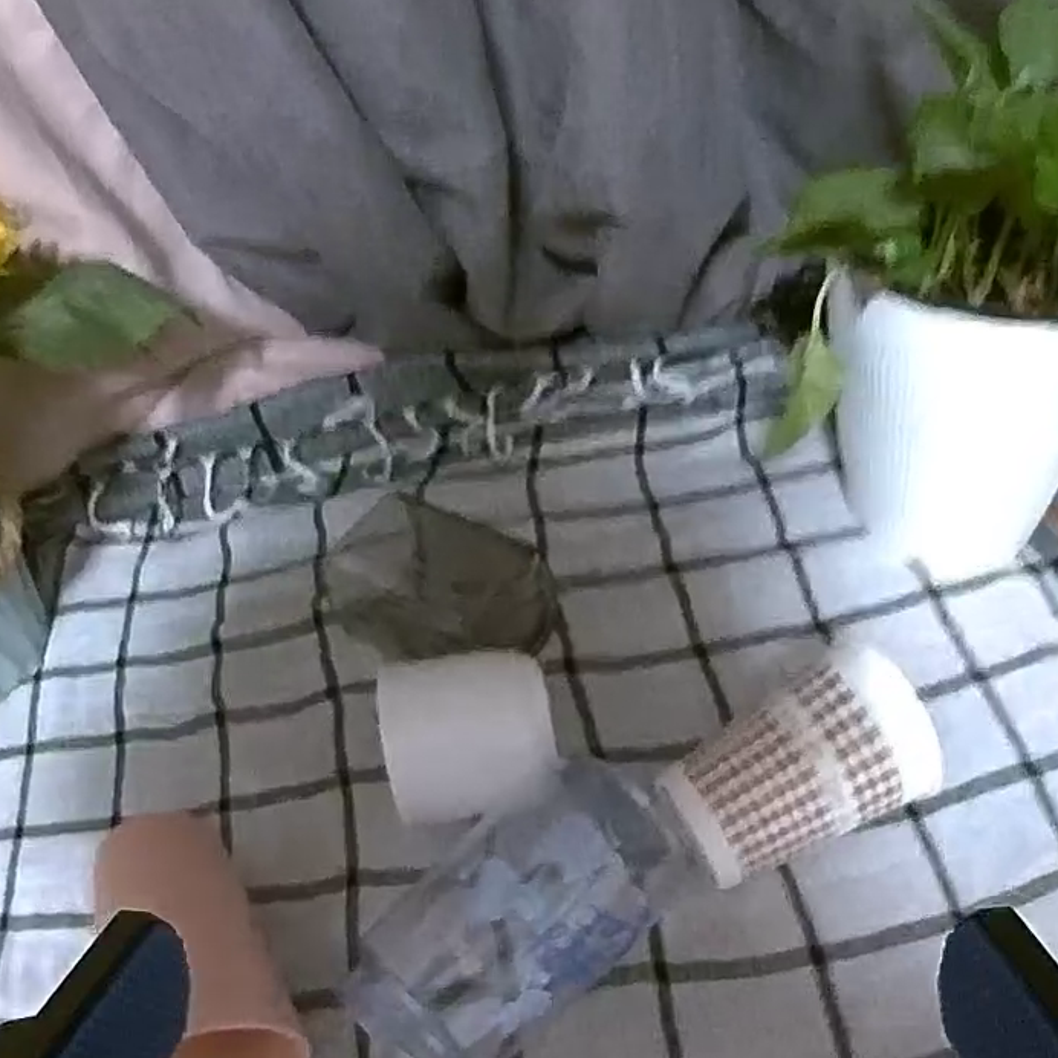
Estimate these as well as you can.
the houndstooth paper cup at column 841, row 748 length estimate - 9.9 cm.
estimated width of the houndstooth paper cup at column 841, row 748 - 5.8 cm.
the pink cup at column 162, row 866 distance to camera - 33.9 cm.
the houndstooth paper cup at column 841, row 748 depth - 33.7 cm.
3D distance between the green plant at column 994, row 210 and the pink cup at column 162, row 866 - 46.1 cm.
